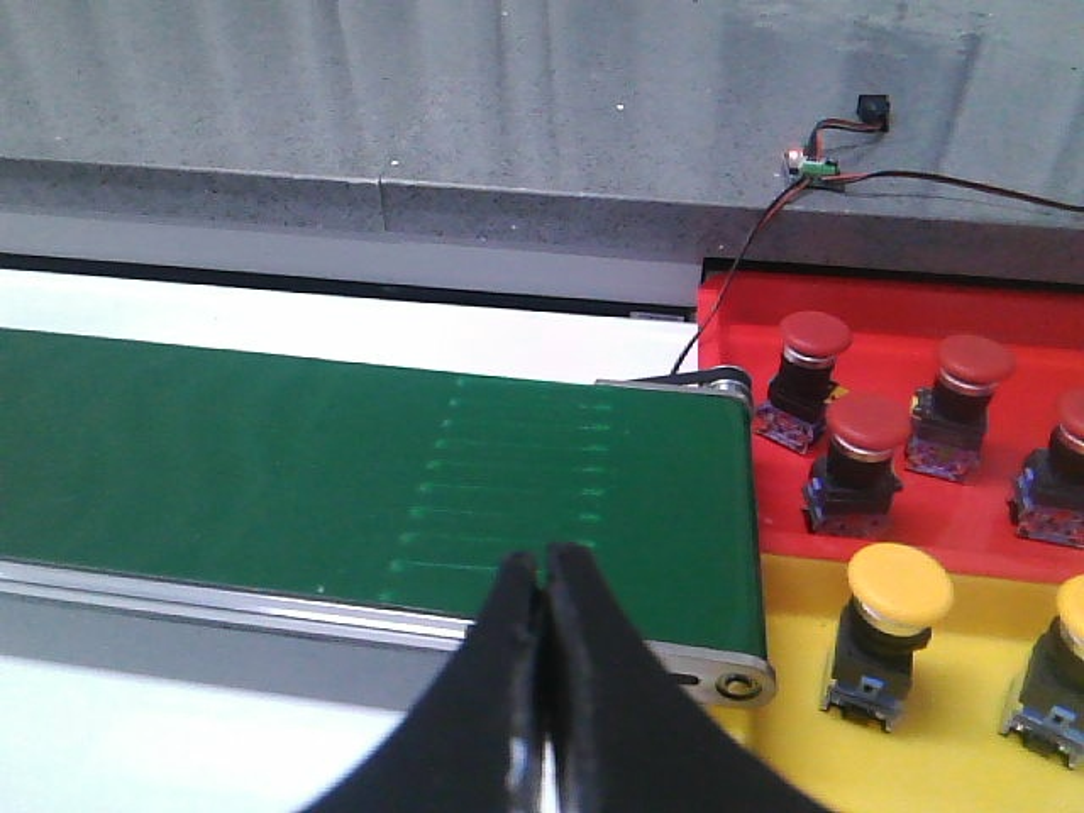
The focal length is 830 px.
Rotate this image 180 degrees: would the yellow button seen at (901, 585) then appear higher than the red button seen at (815, 334)?

Yes

If the image were mistakenly rotated a full 360 degrees, which side of centre would the red tray seen at (898, 317) land on, right or left?

Right

If the frame stays fixed, which way must the picture move to put the yellow tray seen at (945, 761) in the centre, left or right?

Left

If the image is split into two equal columns numbered 0 and 1 from the left, which holds the yellow button seen at (901, 585), column 1 or column 0?

Column 1

